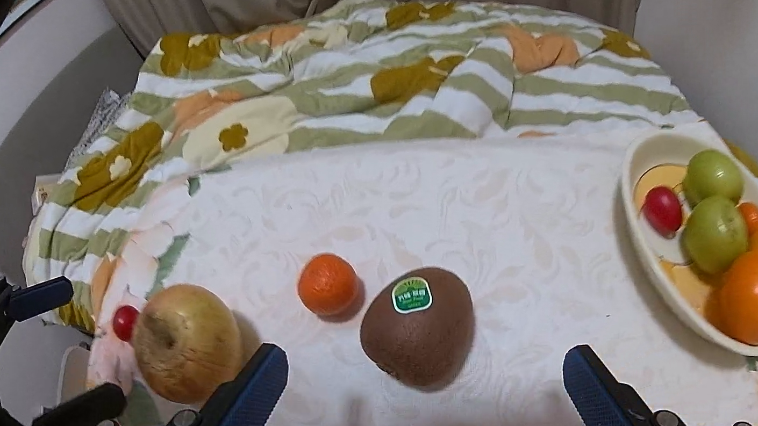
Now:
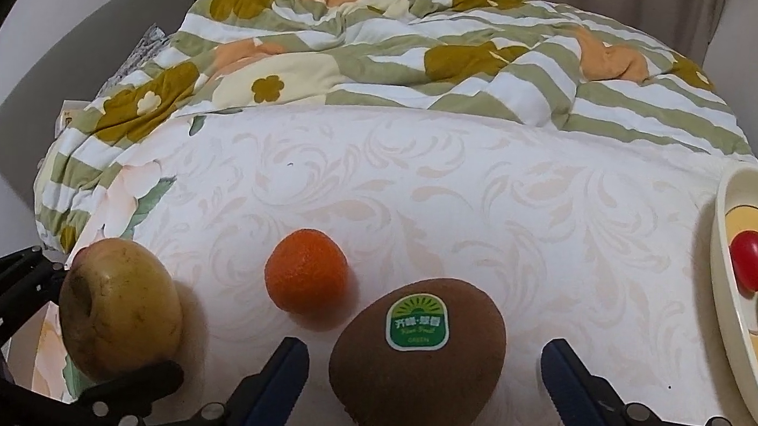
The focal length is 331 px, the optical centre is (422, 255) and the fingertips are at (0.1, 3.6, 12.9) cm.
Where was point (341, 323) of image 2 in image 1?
[358, 312]
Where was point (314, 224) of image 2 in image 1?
[322, 249]
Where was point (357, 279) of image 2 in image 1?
[362, 282]
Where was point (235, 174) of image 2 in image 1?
[244, 222]
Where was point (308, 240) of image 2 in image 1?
[326, 260]
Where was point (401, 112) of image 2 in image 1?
[366, 150]
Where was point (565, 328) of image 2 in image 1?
[516, 287]
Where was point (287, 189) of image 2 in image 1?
[292, 227]
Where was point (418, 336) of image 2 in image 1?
[414, 302]
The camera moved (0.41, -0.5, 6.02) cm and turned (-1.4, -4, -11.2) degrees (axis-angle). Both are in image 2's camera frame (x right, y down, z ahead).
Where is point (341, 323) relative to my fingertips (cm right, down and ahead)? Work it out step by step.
Same point in image 1: (358, 312)
Lens distortion: small
Corrected for the turn = (358, 312) rotated by (1.4, 4, 11.2) degrees = (373, 292)
Parallax in x = 373 - 341 = 32 px
Pixels from centre = 373 - 422 = -49 px
Depth = (focal length * move right - pixels from centre * move ahead) / parallax = (331 * 0.41 - (-49) * 6.02) / 32 = (135.71 - (-294.98)) / 32 = 430.69 / 32 = 13.5 cm
Right of the camera ≈ -3.5 cm
Down from the camera ≈ 2.8 cm
From the fingertips = (right, down, depth) - fingertips = (-3.5, 2.8, 13.5) - (0.1, 3.6, 12.9) = (-3.6, -0.8, 0.6) cm
Would the fingertips close on that exact spot? maybe
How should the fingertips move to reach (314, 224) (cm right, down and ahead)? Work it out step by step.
Same point in image 1: (322, 249)
Lens distortion: small
Corrected for the turn = (322, 249) rotated by (1.4, 4, 11.2) degrees = (350, 224)
Parallax in x = 350 - 314 = 36 px
Pixels from centre = 350 - 422 = -72 px
Depth = (focal length * move right - pixels from centre * move ahead) / parallax = (331 * 0.41 - (-72) * 6.02) / 36 = (135.71 - (-433.44)) / 36 = 569.15 / 36 = 15.8 cm
Right of the camera ≈ -5.4 cm
Down from the camera ≈ -1.6 cm
From the fingertips = (right, down, depth) - fingertips = (-5.4, -1.6, 15.8) - (0.1, 3.6, 12.9) = (-5.5, -5.2, 2.9) cm
Would the fingertips close on that exact spot? no
